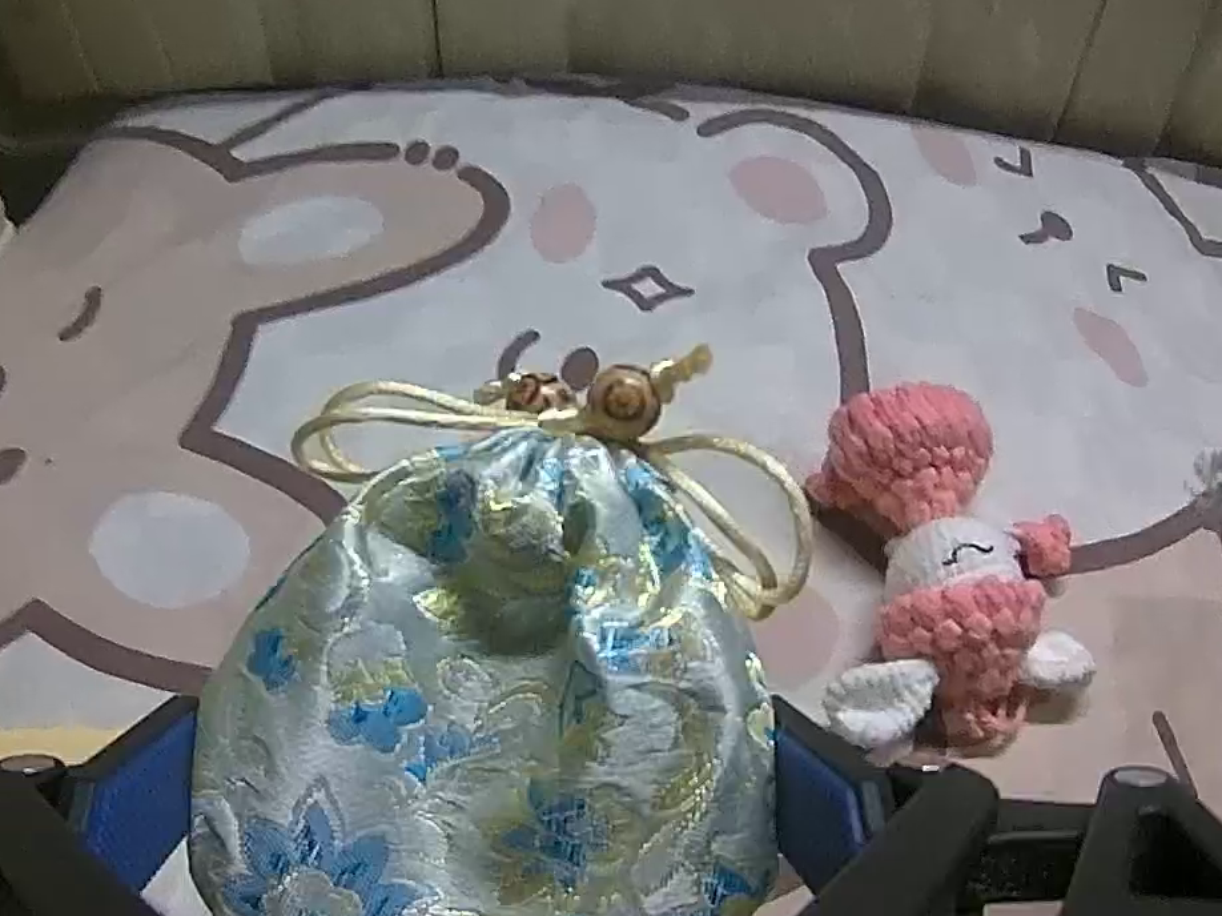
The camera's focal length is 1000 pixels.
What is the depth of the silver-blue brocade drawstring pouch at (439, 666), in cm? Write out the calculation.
Physical size ≈ 7.6 cm
Endpoints: (220, 665), (760, 668)
Size in the image = √((760 - 220)² + (668 - 665)²) = 540 px
Depth = focal length · physical size / size in the image = 1000 · 7.6 / 540 = 14.1 cm
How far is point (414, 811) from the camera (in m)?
0.13
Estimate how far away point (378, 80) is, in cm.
49.7
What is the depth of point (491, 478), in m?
0.14
